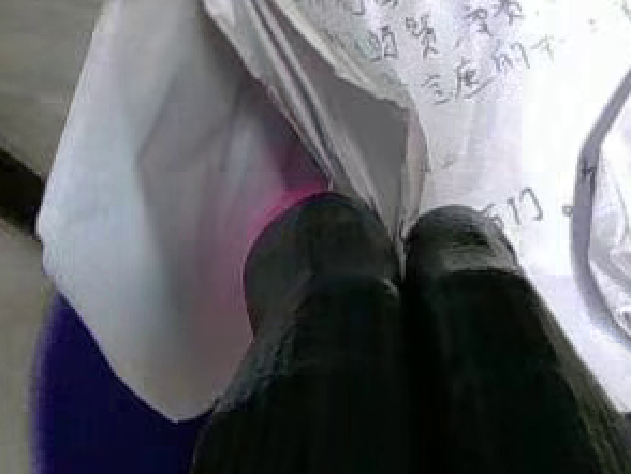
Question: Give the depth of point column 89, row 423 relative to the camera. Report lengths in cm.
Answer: Around 41.0 cm.

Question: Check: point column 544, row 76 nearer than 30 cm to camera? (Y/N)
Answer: Y

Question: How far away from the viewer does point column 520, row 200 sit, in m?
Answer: 0.125 m.

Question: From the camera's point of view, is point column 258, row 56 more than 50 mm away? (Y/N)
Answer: Y

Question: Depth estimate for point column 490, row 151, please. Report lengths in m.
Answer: It's about 0.124 m away.

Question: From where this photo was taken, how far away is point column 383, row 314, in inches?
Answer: 2.8 in from the camera.

